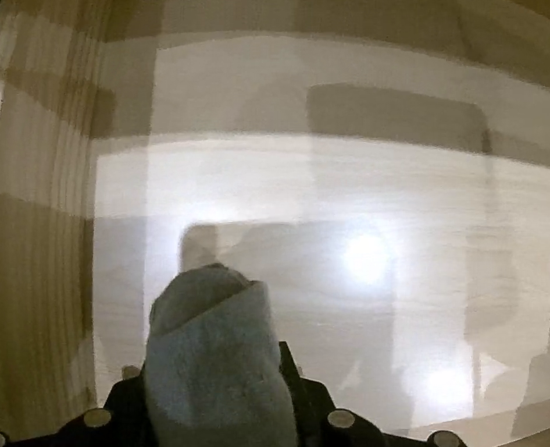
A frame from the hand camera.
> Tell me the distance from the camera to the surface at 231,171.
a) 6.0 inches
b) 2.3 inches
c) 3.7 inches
a)
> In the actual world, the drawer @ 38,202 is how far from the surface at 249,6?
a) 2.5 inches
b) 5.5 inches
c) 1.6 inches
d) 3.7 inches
b)
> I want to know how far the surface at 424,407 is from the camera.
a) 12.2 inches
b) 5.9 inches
b)
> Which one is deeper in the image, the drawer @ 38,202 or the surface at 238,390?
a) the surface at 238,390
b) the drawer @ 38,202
b)
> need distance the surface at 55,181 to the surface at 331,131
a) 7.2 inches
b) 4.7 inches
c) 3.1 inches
b)
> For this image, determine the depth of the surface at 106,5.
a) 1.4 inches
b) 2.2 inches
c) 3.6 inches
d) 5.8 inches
d)
